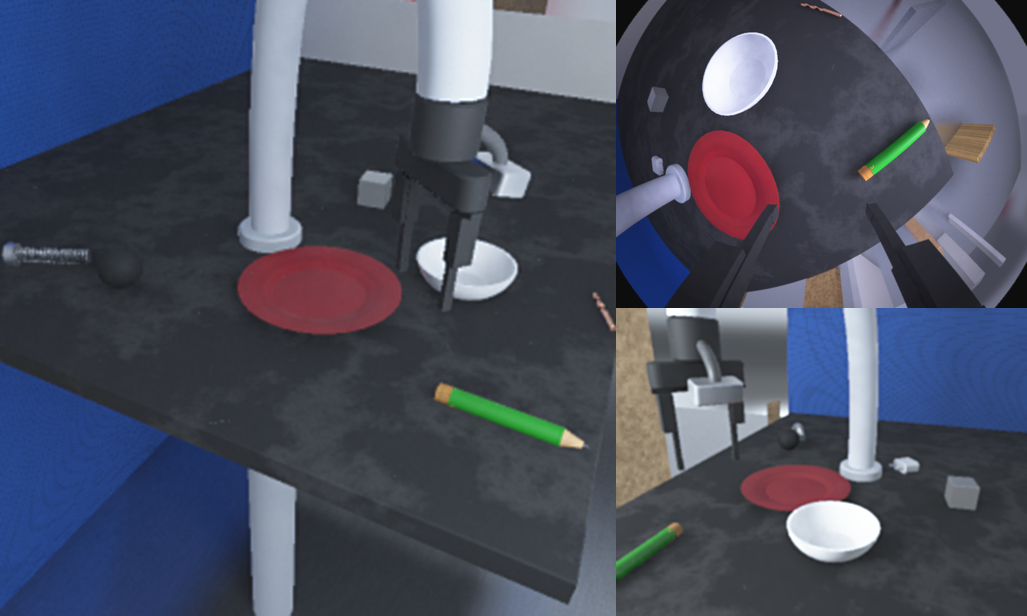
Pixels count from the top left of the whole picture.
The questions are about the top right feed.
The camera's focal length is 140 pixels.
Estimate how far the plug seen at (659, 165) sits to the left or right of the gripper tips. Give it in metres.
0.410 metres to the left

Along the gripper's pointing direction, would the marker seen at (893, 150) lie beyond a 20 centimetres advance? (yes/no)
no

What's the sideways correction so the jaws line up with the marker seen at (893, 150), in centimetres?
9.8 centimetres to the right

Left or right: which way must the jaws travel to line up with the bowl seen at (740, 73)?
left

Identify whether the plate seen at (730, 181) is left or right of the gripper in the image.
left

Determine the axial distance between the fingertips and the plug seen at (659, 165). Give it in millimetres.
91 millimetres

